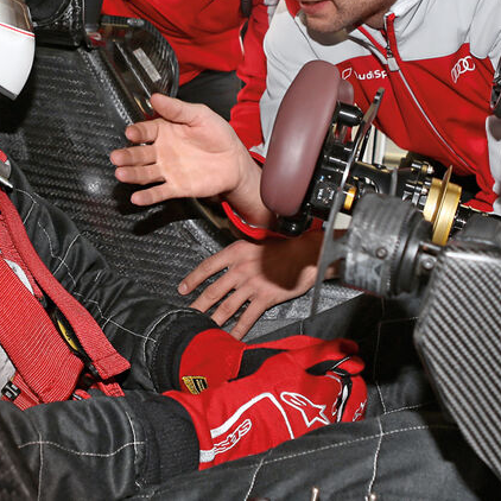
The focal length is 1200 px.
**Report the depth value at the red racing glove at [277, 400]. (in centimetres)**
108.1

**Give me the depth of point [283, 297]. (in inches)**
51.0

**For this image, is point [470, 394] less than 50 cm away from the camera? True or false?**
False.

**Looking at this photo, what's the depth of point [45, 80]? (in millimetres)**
1344

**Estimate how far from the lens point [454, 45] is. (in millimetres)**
1421

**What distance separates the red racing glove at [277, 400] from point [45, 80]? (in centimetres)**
46.9

